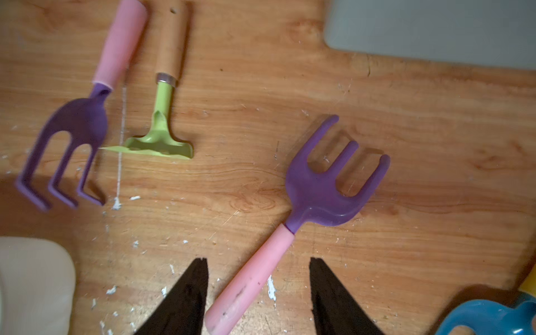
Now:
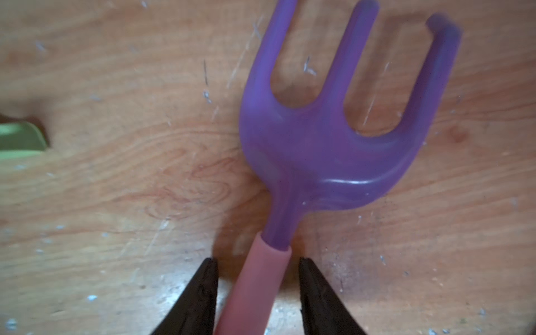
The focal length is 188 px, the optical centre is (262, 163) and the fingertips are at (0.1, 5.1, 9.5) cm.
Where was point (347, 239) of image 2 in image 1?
[329, 249]
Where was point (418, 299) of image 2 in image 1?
[361, 296]
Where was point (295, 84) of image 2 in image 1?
[317, 161]
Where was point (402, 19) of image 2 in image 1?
[372, 150]
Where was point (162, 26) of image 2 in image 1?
[263, 120]
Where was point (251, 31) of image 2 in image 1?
[303, 134]
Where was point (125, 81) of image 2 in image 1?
[238, 139]
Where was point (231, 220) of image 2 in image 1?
[271, 221]
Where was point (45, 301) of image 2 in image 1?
[159, 236]
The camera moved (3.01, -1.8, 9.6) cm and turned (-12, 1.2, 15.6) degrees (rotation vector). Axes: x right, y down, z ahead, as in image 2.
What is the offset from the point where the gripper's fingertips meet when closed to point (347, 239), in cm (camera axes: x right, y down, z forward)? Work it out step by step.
In image 1: (329, 249)
Lens distortion: small, but non-square pixels can throw off triangulation
Depth by eye ≈ 9.7 cm
Right of the camera ≈ 4.4 cm
Down from the camera ≈ 3.7 cm
Offset = (right, down, depth) − fingertips = (4.4, 3.7, 9.7) − (0.1, 5.1, 9.5) = (4.3, -1.4, 0.2) cm
Would closing now pinch that exact spot? maybe
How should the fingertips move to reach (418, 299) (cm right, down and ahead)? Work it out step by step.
In image 1: (361, 296)
Lens distortion: small
With the camera's turn undone = (361, 296) rotated by (12, -1.2, -15.6) degrees = (370, 217)
Parallax in y = 217 − 299 = -82 px
Pixels from centre = 217 − 163 = 54 px
Depth = (focal length × move down − pixels from centre × move ahead) / parallax = (188 × (-1.8) − 54 × 9.6) / (-82) = (-338.4 − 518.4) / (-82) = -856.8 / (-82) = 10.4 cm
Right of the camera ≈ 8.7 cm
Down from the camera ≈ 7.0 cm
Offset = (right, down, depth) − fingertips = (8.7, 7.0, 10.4) − (0.1, 5.1, 9.5) = (8.6, 1.9, 0.9) cm
Would closing now pinch that exact spot? no
